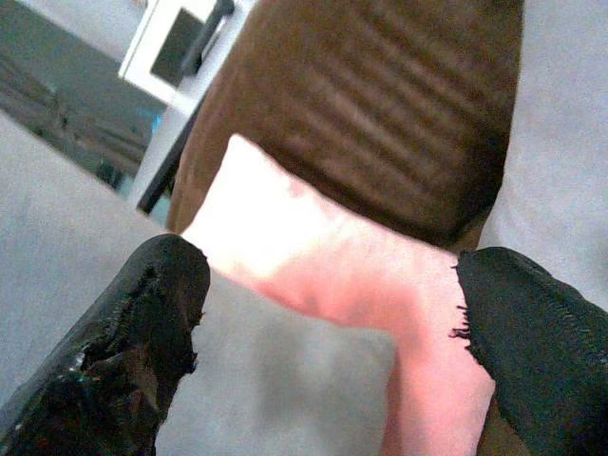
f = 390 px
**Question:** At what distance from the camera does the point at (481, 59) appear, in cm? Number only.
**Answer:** 39.8

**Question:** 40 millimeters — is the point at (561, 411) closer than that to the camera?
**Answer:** No.

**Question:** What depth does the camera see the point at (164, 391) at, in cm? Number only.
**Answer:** 7.4

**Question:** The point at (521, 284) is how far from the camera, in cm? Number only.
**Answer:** 8.0

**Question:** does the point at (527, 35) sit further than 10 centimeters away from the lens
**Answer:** Yes.

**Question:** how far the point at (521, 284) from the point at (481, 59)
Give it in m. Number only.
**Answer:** 0.391

